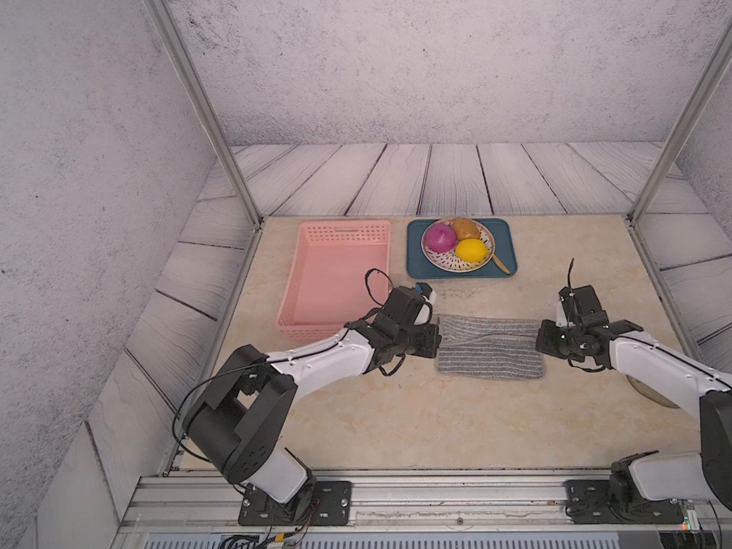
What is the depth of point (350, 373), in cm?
60.8
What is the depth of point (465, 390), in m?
0.892
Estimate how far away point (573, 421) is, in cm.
84.5
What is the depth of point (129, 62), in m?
0.748
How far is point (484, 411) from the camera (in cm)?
86.4
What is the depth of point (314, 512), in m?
0.735
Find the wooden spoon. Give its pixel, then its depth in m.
(496, 259), 1.127 m
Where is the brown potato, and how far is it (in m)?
(465, 227), 1.144 m
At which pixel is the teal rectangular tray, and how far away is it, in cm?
(502, 230), 118.7 cm
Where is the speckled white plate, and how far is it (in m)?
(459, 244), 1.111 m
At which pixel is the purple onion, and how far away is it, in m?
(440, 236), 1.095 m
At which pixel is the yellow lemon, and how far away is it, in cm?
(473, 250), 109.5 cm
